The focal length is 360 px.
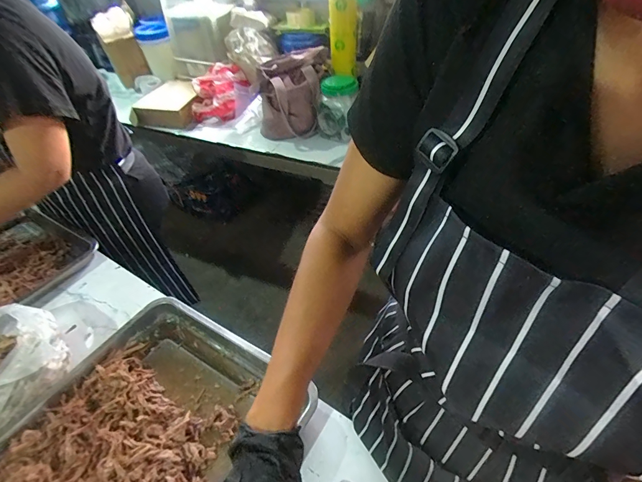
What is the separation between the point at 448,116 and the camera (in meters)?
0.221

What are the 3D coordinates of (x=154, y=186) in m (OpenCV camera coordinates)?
(-0.467, -0.153, 0.999)

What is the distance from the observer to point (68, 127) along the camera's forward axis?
69.6cm

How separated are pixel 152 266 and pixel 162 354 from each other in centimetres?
41.9

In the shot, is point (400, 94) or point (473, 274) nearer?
point (473, 274)

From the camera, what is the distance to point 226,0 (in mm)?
1419

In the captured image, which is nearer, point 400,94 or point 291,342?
point 400,94

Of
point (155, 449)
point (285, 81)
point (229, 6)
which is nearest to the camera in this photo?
point (155, 449)

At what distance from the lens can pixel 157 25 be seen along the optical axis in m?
1.551

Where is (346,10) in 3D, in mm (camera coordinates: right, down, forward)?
(83, -737, 1142)

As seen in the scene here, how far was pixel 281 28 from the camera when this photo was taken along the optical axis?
141.9cm

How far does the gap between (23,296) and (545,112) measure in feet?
3.099

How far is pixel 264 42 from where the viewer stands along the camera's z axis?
1387 millimetres

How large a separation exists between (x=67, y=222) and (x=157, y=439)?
0.549 meters

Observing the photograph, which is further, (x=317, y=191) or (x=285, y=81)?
(x=317, y=191)

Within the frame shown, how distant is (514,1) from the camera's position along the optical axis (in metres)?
0.175

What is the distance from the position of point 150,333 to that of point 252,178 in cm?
132.3

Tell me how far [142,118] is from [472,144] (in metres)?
1.473

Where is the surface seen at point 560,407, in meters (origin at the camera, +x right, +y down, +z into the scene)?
(0.129, 0.089, 0.191)

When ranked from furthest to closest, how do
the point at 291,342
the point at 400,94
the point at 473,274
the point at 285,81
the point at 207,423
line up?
1. the point at 285,81
2. the point at 207,423
3. the point at 291,342
4. the point at 400,94
5. the point at 473,274

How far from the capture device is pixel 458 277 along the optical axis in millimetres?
208

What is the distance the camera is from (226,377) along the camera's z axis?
0.618 m

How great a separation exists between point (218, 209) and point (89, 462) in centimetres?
146.5
